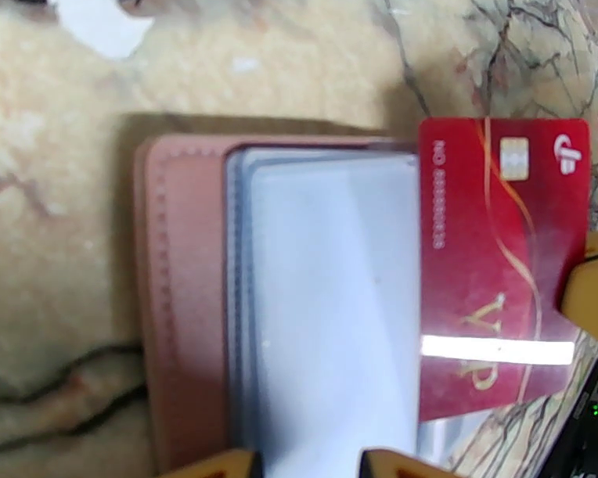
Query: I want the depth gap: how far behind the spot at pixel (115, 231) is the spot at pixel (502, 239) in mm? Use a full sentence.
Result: Compared with the spot at pixel (115, 231), the spot at pixel (502, 239) is farther from the lens by 52 mm.
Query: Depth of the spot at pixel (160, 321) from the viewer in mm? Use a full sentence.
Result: In this image, the depth of the spot at pixel (160, 321) is roughly 81 mm.
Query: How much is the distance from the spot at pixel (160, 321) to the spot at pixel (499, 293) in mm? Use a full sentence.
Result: Going straight from the spot at pixel (160, 321) to the spot at pixel (499, 293) covers 94 mm.
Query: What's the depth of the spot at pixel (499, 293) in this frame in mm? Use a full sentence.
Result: The spot at pixel (499, 293) has a depth from the camera of 135 mm.
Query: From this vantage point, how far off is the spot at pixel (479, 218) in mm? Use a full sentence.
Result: In camera coordinates, the spot at pixel (479, 218) has a depth of 130 mm.
